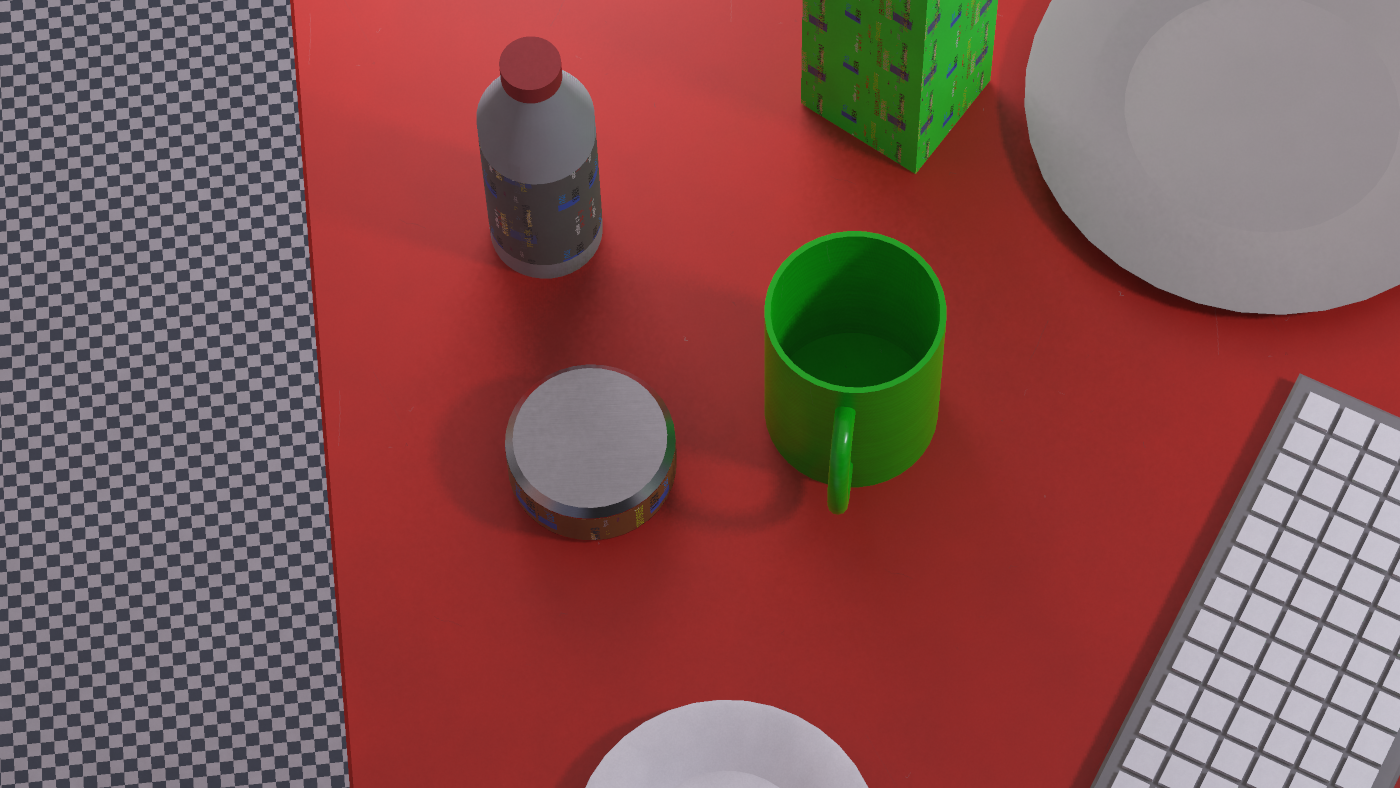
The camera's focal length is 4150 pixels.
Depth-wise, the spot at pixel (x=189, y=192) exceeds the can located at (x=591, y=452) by 1.1m.
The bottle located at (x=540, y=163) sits 2.0m from the camera.
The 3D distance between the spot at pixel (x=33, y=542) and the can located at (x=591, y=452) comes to 1.1m.
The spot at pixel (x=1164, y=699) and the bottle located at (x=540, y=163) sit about 0.4m from each other.
